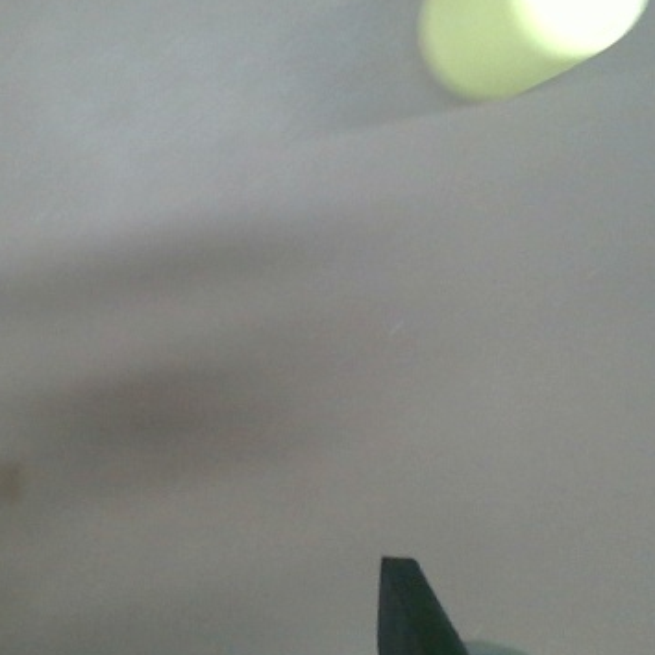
### Along the line the hand is pointing, how far ahead of the fingertips does the yellow cup seen at <537, 4> lie?
Options: 14.4 centimeters | 9.0 centimeters
14.4 centimeters

### The yellow cup seen at <537, 4> relative to the end effector axis, up/down, as seen from the wrist camera?
Options: down: 16.9 centimeters | up: 16.9 centimeters
up: 16.9 centimeters

### Operator check: the yellow cup seen at <537, 4> left or right of TCP?
Options: right | left
right

